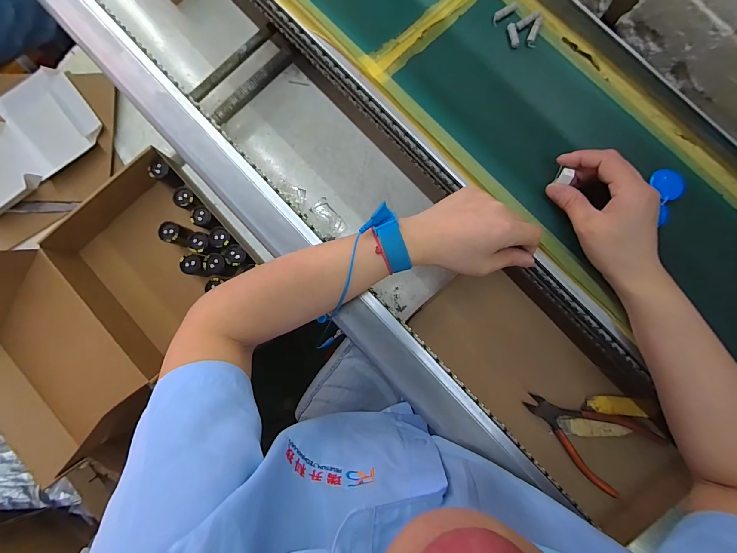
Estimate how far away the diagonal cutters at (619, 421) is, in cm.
41.5
